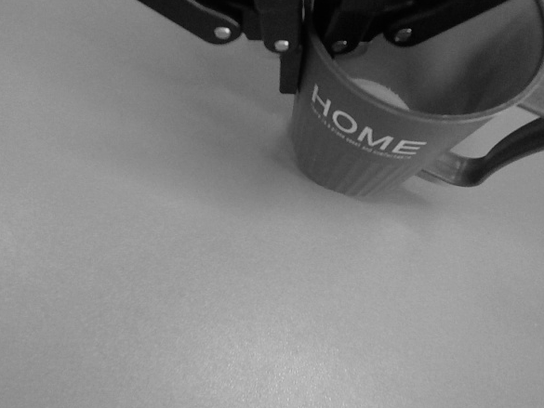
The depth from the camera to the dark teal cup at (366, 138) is 13 centimetres.
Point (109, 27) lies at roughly 22 centimetres from the camera.
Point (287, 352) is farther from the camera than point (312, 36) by 7 centimetres.
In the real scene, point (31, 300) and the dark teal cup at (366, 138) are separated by 19 centimetres, point to point.
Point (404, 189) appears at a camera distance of 21 centimetres.
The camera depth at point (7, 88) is 21 centimetres.
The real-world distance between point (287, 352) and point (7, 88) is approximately 22 centimetres.
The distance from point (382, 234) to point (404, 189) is 3 centimetres.
